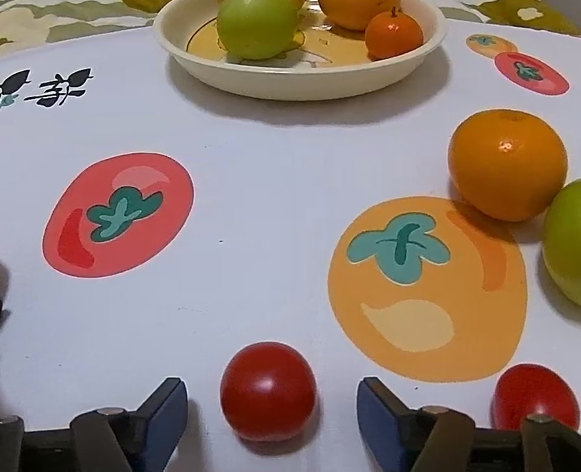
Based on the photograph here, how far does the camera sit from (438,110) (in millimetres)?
280

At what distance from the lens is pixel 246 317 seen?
0.187m

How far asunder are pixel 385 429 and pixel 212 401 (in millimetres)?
77

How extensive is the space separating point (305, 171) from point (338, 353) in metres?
0.103

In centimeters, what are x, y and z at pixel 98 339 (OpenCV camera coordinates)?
(-7.7, 4.1, 18.0)

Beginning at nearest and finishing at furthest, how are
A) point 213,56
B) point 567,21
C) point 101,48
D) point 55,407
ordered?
1. point 55,407
2. point 213,56
3. point 101,48
4. point 567,21

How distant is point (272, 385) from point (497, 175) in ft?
0.429

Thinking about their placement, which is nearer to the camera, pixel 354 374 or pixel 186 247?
pixel 354 374

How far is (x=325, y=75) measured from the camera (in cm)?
24.5

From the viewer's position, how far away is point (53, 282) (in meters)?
0.200

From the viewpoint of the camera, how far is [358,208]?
0.736 ft

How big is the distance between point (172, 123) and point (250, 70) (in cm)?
6.1

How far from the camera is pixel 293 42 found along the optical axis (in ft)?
1.076

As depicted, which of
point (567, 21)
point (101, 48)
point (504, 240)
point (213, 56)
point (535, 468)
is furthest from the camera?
point (567, 21)

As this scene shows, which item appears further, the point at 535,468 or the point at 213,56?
the point at 213,56

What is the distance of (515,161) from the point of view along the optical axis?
191 mm

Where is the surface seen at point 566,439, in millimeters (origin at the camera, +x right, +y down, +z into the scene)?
(53, 37, 74)

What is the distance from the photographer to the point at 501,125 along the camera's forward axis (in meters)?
0.199

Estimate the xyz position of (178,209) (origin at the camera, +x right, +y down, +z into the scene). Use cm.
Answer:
(-5.3, -1.3, 22.7)

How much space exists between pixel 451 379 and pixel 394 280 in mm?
49

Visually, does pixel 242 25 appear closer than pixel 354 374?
No

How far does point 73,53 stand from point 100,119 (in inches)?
5.05

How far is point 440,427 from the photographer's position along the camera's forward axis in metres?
0.087
